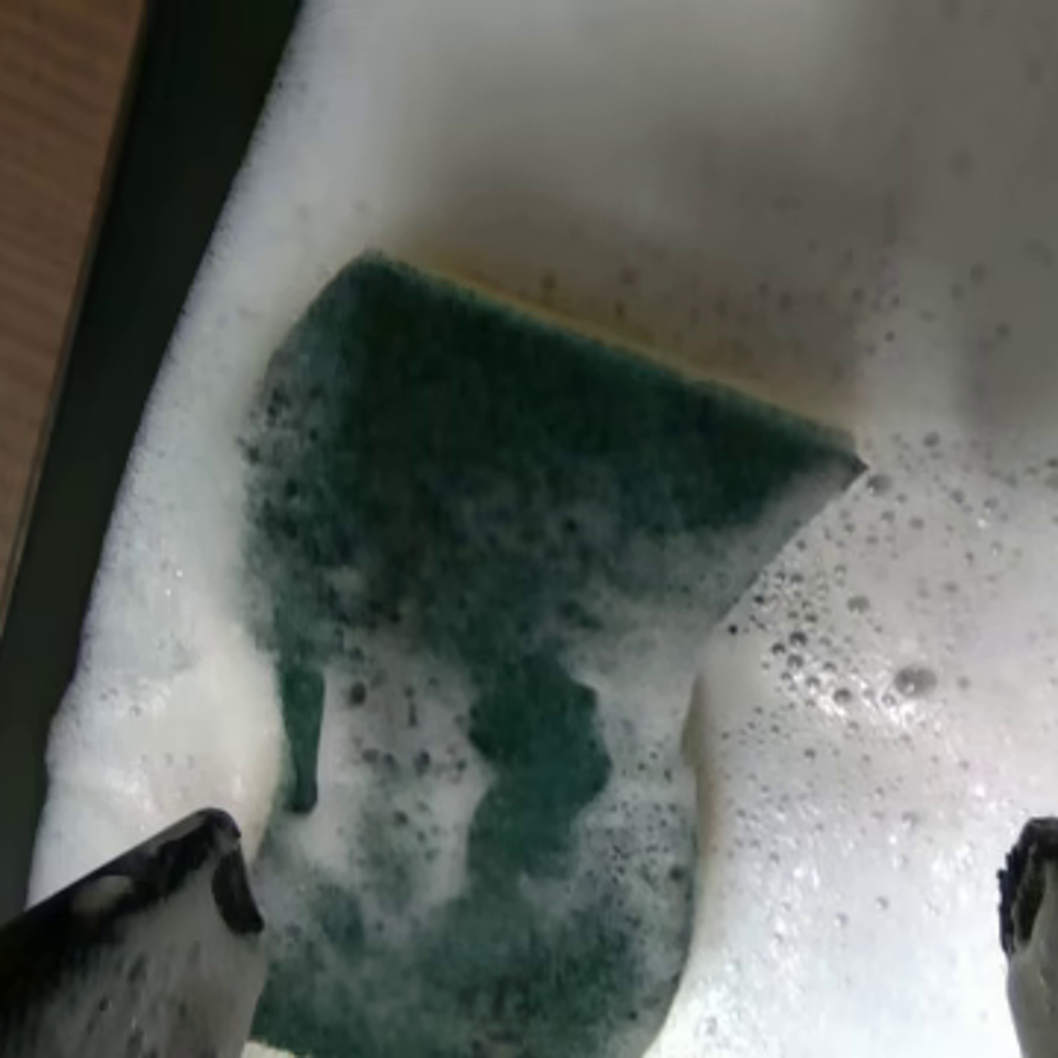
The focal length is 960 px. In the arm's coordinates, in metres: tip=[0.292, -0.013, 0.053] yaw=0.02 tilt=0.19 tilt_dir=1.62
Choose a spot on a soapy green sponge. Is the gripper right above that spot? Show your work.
Soapy green sponge: at (501, 677)
Spot straight below the gripper: (618, 734)
Offset right in the image ~ -0.015 m
Offset up in the image ~ 0.008 m
Image right, in the arm's axes = (cos(yaw), sin(yaw)) = (cos(0.02), sin(0.02)) = (1.000, 0.020)
Image up, in the arm's axes = (-sin(yaw), cos(yaw)) = (-0.020, 1.000)
Move = offset right * image right + offset up * image up = -0.015 * (1.000, 0.020) + 0.008 * (-0.020, 1.000) = (-0.015, 0.008) m
Target = tip + move = (0.292, -0.013) + (-0.015, 0.008) = (0.277, -0.005) m
Length of the move = sqrt((-0.015)**2 + 0.008**2) = 0.017 m
Lined up (within 0.02 m)? 0.017 < 0.02, so yes
